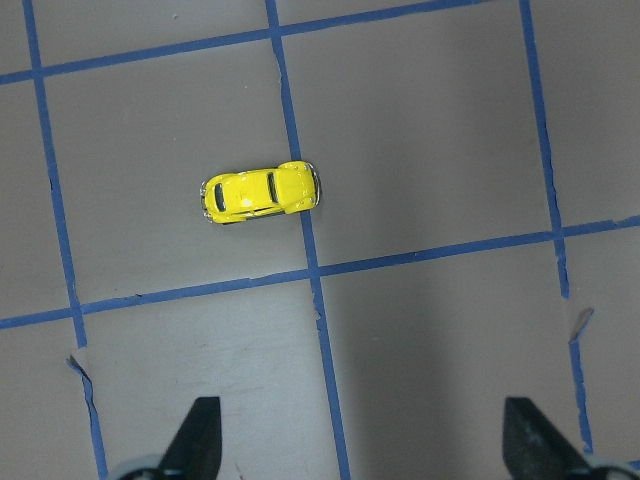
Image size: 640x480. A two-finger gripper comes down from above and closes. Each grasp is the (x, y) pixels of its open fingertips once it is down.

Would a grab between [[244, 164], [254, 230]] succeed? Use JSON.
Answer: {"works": true}

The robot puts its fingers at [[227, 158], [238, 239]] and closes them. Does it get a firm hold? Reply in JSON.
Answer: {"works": true}

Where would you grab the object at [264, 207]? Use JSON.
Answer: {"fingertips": [[254, 161], [266, 228]]}

